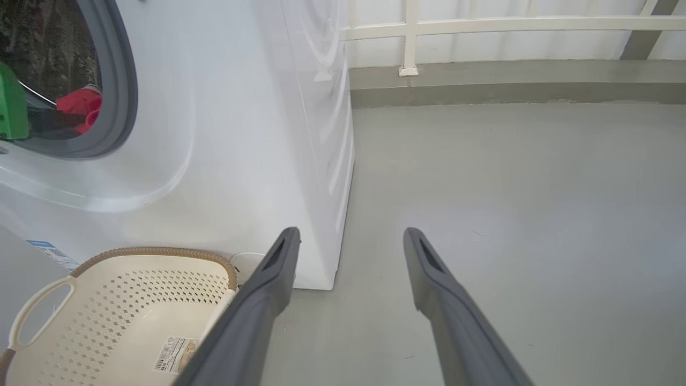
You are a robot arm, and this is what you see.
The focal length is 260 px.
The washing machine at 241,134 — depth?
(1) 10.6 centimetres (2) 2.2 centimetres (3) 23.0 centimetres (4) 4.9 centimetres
3
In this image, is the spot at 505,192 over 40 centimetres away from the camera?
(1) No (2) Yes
2
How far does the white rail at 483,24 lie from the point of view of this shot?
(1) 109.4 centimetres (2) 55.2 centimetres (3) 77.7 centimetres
3
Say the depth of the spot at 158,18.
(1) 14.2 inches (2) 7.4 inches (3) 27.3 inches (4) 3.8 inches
2
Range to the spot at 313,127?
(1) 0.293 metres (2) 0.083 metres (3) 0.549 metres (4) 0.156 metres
1
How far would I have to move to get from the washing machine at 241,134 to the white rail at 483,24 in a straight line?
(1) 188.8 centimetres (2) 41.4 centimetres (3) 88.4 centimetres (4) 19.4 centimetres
3
